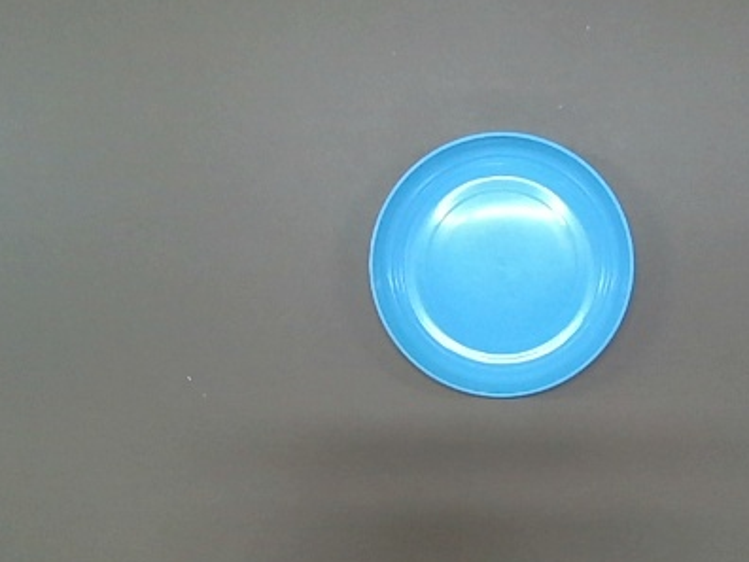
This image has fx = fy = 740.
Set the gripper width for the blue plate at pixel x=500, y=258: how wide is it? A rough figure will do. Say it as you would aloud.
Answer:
one hundred ninety-seven millimetres
